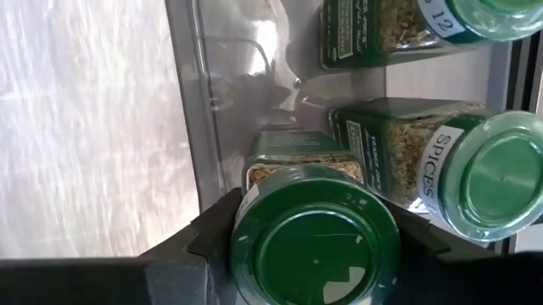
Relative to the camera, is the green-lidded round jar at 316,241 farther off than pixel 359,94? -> No.
